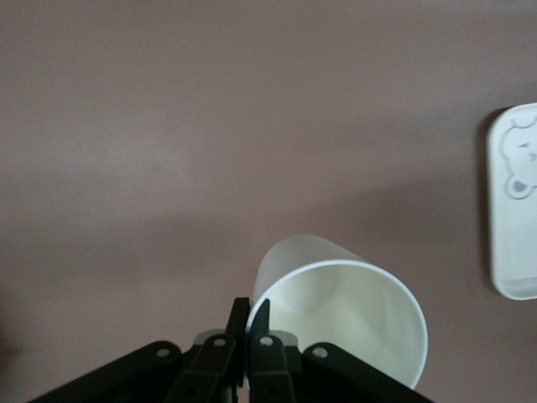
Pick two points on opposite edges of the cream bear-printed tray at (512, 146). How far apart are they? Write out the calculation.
True span ≈ 21.5 cm
Edge pixels: (512, 107), (512, 298)
Apparent span = 298 − 107 = 191 px
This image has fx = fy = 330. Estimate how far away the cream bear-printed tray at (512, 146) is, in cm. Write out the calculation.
Depth = focal length × true span ÷ apparent span = 330 × 21.5 ÷ 191 = 37.1 cm
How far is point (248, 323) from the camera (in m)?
0.134
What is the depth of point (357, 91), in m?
0.348
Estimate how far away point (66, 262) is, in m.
0.387
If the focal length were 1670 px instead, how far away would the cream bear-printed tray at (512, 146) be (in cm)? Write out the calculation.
Depth = focal length × true span ÷ apparent span = 1670 × 21.5 ÷ 191 = 188.0 cm
